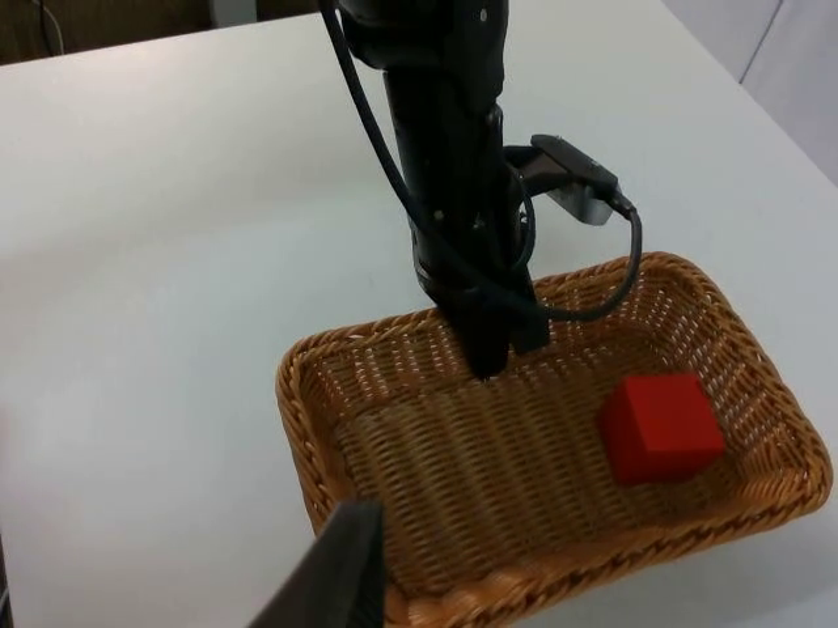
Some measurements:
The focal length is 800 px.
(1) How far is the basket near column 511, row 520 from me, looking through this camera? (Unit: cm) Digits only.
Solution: 48.0
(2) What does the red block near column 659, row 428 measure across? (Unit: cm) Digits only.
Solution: 6.8
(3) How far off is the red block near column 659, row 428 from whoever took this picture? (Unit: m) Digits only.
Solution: 0.463
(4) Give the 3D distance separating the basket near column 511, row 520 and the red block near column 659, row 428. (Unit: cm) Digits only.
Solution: 10.2
